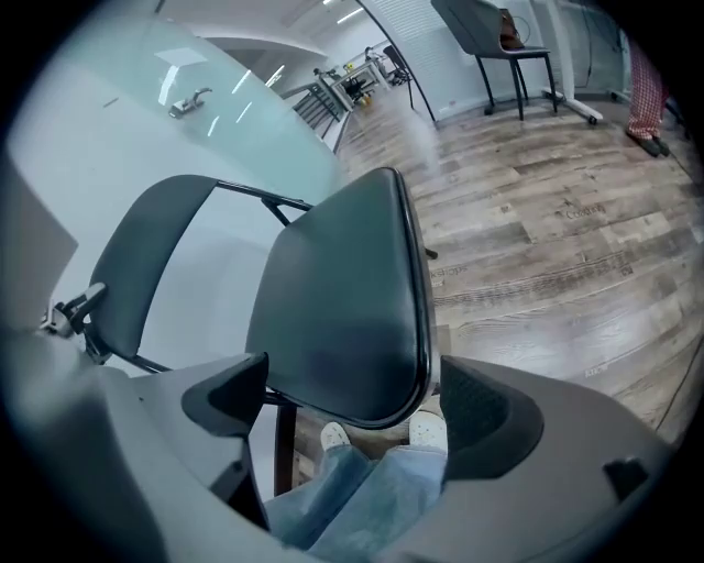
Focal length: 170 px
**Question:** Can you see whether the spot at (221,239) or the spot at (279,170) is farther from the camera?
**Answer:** Farther: the spot at (279,170)

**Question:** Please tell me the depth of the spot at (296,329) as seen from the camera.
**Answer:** Its depth is about 170 mm.

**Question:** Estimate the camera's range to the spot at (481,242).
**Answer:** Estimated at 490 mm.

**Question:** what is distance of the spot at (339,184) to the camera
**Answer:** Estimated at 1275 mm.

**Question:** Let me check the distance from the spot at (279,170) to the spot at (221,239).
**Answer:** 533 mm

